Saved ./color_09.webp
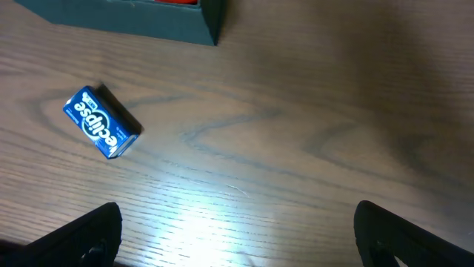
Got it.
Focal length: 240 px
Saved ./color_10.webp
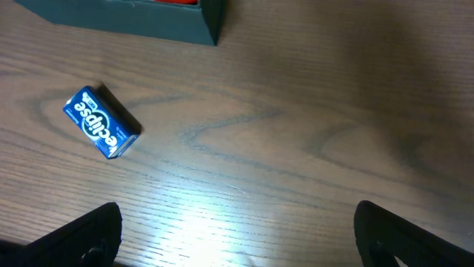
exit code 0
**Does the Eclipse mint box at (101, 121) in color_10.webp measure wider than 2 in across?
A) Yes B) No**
B

